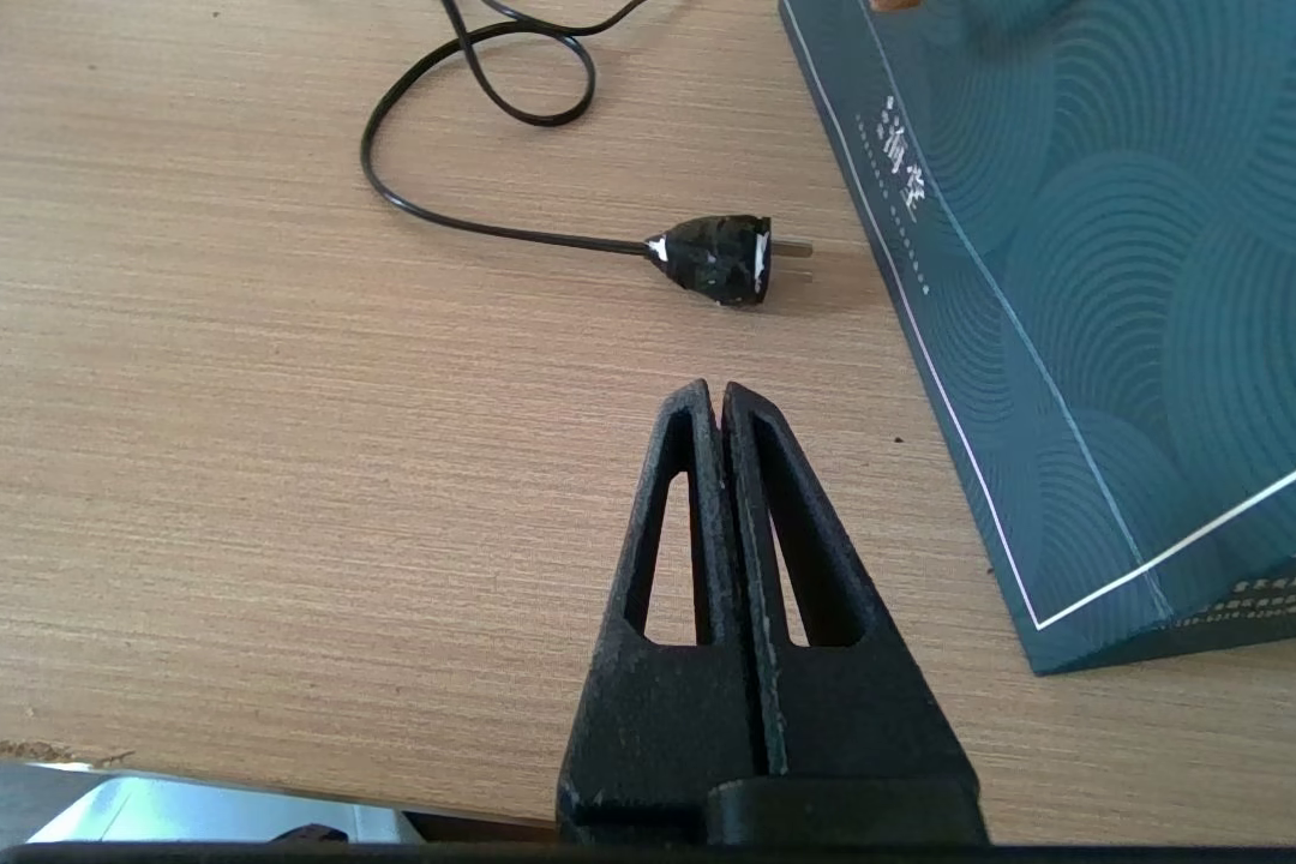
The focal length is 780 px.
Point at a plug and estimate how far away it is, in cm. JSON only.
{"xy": [715, 250], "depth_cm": 25.7}
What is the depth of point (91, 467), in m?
0.242
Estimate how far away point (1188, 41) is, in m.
0.138
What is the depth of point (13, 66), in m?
0.330
